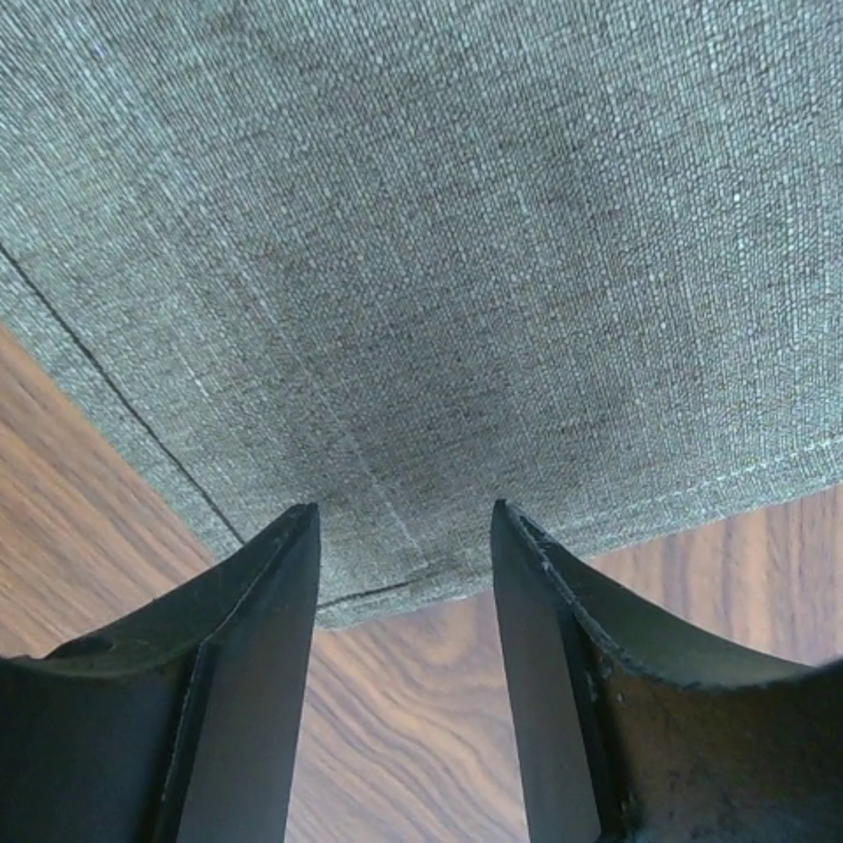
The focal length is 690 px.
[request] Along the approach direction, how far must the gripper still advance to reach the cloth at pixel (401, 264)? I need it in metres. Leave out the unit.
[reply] 0.022
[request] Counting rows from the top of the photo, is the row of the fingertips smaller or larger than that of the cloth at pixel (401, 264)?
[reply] larger
